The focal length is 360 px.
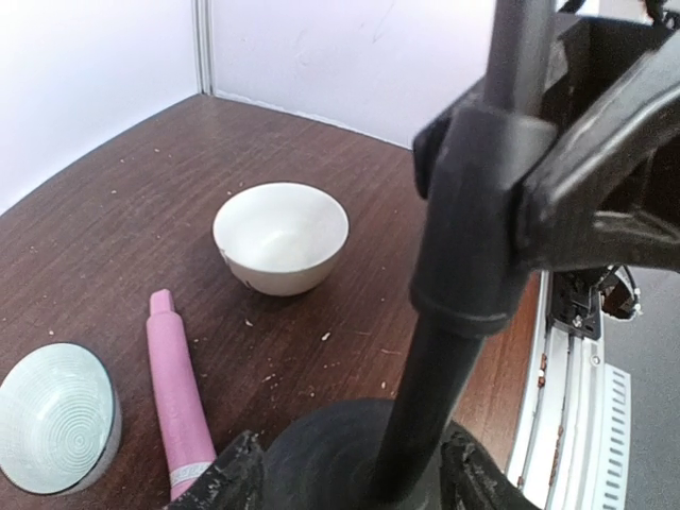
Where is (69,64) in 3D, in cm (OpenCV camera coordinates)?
(-45.5, -32.8, 39.5)

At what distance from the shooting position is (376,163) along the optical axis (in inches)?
19.96

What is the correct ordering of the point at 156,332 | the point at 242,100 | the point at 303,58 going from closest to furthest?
the point at 156,332
the point at 303,58
the point at 242,100

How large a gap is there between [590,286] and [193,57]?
0.830 m

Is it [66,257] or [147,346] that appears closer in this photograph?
[147,346]

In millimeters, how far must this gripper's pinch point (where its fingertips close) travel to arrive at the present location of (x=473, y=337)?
54

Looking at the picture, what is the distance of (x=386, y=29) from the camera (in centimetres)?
49.7

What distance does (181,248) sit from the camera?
13.99 inches

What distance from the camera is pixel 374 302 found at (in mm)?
334

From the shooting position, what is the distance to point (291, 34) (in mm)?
568

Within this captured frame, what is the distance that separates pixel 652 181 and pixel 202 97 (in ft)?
2.516

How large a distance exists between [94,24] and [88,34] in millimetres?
20

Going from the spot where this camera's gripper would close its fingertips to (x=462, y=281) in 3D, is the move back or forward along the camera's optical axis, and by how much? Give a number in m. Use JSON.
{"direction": "back", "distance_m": 0.034}

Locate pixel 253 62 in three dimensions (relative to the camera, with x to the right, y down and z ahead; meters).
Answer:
(-0.197, -0.419, 0.637)

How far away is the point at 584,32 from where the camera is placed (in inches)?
2.97

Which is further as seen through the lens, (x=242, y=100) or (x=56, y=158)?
(x=242, y=100)

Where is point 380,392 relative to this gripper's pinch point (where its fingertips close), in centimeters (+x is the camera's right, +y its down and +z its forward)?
(2.4, 4.8, 17.9)

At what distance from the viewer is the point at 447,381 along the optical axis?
0.229ft

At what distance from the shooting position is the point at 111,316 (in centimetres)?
28.7

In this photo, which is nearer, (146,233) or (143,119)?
(146,233)

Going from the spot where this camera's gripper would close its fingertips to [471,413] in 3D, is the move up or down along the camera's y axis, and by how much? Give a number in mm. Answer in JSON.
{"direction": "down", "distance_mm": 68}

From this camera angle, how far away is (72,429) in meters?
0.193

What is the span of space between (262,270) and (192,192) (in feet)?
0.747

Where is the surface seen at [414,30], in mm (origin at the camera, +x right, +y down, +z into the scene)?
(105, -375, 480)

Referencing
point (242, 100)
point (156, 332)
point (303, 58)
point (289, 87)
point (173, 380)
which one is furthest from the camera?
point (242, 100)

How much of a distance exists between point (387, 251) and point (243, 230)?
0.152 m

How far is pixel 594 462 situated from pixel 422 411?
0.286 metres
